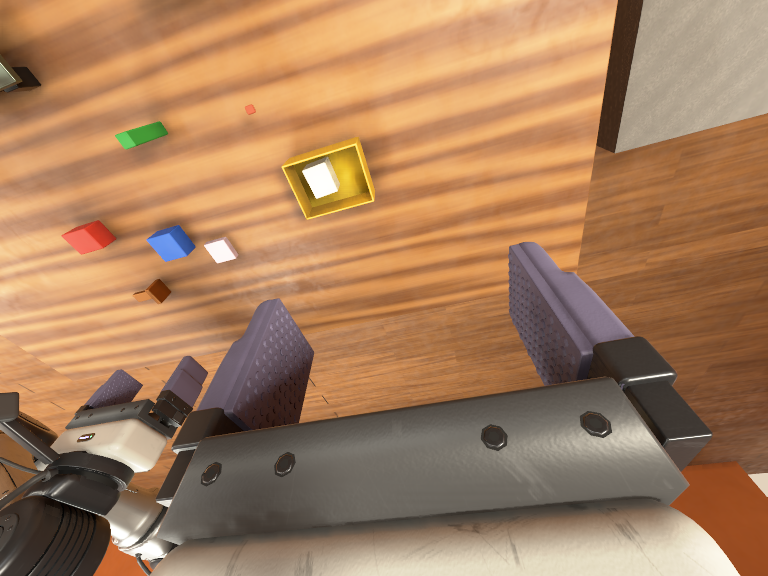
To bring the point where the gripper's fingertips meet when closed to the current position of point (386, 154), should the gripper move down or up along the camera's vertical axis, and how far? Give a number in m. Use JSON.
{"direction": "up", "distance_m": 0.214}

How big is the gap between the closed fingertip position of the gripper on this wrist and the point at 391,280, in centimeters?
47.5

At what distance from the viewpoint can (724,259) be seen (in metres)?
1.453

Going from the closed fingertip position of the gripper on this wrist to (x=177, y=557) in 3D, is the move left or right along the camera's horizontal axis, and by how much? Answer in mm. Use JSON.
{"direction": "left", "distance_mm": 44}

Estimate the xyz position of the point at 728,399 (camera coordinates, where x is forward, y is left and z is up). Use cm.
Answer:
(222.5, -259.0, -83.8)

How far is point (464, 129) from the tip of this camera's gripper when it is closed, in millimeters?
403

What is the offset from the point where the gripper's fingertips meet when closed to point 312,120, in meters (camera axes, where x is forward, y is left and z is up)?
(0.296, 0.109, 0.250)

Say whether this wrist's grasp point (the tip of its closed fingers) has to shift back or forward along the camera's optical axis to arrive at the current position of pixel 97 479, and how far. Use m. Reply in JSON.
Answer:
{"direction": "forward", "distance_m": 0.147}

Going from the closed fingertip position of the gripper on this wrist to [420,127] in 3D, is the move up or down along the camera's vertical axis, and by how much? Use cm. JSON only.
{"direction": "up", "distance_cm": 24.3}

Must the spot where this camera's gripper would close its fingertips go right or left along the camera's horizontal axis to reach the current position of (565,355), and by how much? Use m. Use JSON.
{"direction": "right", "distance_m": 0.043}

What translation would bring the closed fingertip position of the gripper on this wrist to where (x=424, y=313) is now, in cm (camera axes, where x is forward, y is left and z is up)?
(154.2, -22.3, -13.6)

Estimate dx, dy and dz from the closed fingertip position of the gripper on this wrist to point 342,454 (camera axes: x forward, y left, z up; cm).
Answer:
(-7.0, 1.5, -2.6)

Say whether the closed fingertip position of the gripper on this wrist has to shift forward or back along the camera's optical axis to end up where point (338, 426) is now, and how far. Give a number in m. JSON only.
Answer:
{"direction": "back", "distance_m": 0.065}

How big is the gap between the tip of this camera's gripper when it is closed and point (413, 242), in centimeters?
43.3

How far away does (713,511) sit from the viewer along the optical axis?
2688 mm

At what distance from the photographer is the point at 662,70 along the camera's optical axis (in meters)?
0.545

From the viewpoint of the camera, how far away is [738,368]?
1991mm

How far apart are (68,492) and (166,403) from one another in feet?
0.303

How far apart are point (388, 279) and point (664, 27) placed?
64.6 cm

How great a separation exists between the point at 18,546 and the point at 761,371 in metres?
3.377
